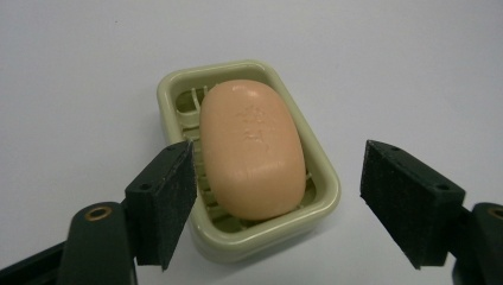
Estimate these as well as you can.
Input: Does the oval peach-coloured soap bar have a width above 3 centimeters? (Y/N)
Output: Y
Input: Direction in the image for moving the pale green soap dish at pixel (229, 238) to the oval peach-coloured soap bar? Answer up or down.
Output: up
